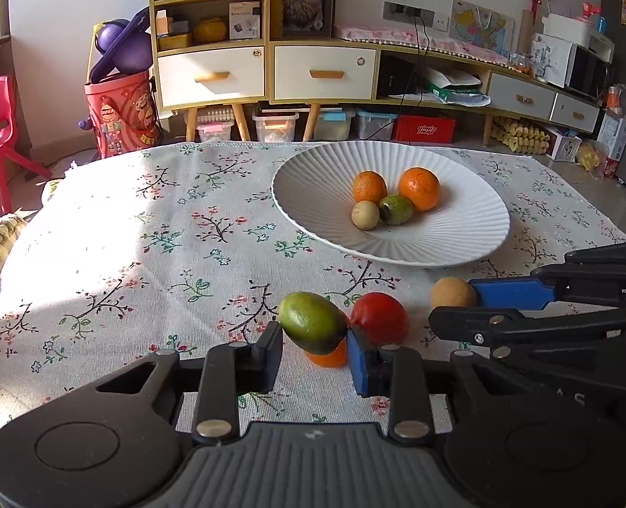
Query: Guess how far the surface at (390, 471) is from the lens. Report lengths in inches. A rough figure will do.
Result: 2 inches.
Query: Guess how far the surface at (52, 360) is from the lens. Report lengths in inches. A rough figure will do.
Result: 7 inches.
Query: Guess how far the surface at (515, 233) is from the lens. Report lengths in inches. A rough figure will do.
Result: 13 inches.
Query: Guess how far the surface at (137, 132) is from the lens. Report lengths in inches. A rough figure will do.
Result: 42 inches.
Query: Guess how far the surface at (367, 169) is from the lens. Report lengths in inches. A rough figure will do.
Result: 14 inches.
